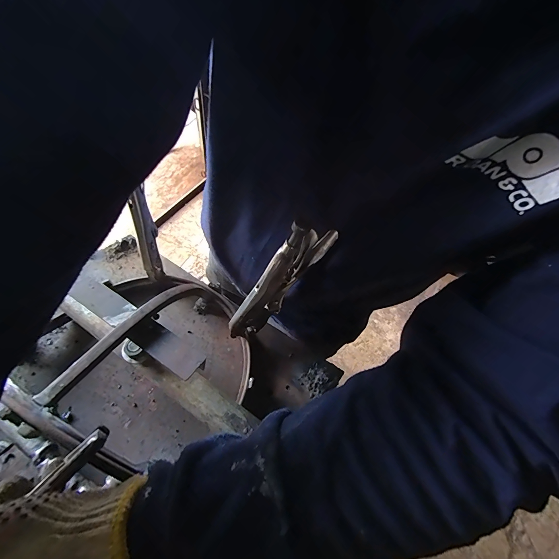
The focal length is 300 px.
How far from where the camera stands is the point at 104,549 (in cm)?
13.3

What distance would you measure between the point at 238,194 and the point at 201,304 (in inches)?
6.21

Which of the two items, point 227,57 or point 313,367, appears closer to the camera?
point 227,57

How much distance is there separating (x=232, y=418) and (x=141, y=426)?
0.105 meters

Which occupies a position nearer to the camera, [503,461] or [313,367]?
[503,461]

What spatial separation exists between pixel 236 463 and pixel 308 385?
181 mm

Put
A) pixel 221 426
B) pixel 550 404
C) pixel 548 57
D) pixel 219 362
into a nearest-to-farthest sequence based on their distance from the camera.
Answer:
pixel 548 57
pixel 550 404
pixel 221 426
pixel 219 362

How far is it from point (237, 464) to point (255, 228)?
185 millimetres

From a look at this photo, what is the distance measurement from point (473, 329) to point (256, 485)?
5.62 inches

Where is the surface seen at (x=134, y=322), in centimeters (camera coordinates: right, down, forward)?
(-12.1, 3.6, 24.9)

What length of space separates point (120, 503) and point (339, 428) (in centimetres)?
11.6

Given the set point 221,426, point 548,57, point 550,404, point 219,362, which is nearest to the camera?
point 548,57

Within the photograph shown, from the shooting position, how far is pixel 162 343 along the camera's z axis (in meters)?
0.252

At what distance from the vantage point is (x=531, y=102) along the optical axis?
0.372 ft

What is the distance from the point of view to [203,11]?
0.520 ft

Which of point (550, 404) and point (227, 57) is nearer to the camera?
point (550, 404)

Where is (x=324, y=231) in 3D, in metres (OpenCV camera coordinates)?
(0.037, -0.039, 0.244)

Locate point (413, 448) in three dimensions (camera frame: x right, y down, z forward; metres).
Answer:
(0.070, 0.088, 0.156)

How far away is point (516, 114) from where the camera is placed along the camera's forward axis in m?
0.118

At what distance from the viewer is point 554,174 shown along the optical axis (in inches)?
4.94

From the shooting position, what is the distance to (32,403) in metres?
0.202

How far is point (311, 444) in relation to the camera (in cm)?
16.3

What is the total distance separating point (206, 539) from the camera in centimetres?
13.6
